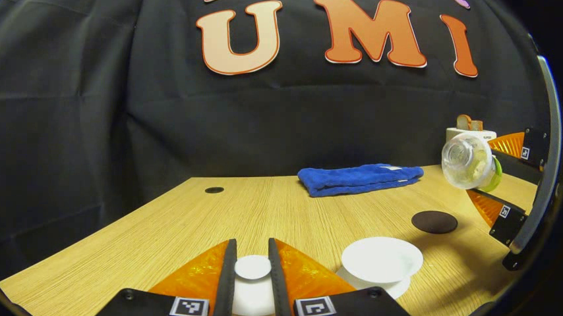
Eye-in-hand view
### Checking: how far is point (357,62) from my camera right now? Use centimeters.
About 60.3 cm

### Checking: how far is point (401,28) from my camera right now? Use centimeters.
About 52.9 cm

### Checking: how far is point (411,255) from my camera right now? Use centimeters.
About 17.3 cm

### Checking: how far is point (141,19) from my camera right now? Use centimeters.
About 59.0 cm

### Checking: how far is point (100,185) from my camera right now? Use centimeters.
About 44.3 cm

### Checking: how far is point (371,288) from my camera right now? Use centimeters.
About 7.2 cm

